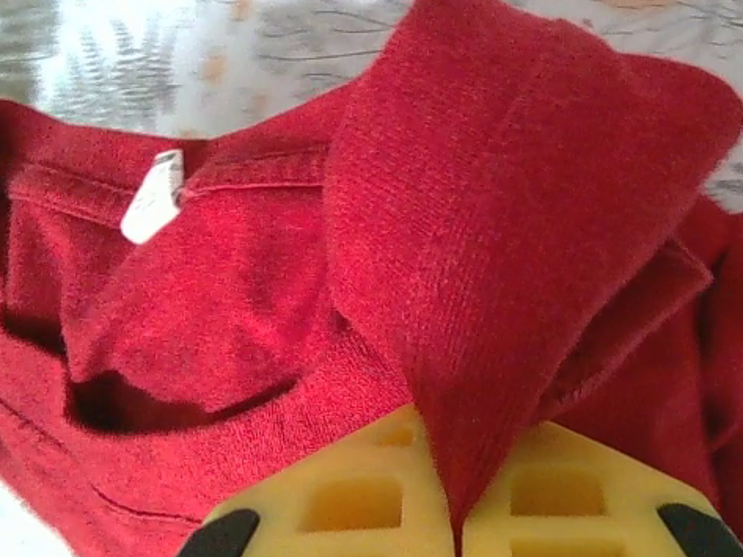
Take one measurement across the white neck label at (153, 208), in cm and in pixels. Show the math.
Physical span ≈ 2.3 cm
Edges: (135, 243), (182, 155)
Span in pixels = √((182 - 135)² + (243 - 155)²) = 100 px
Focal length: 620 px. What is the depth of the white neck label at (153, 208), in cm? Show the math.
Distance = focal length · physical span / span in pixels = 620 · 2.3 / 100 = 14.3 cm
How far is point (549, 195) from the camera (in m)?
0.069
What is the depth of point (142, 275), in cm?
13.5
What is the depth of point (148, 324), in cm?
13.6
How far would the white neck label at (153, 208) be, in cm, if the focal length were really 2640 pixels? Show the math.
Distance = focal length · physical span / span in pixels = 2640 · 2.3 / 100 = 60.7 cm
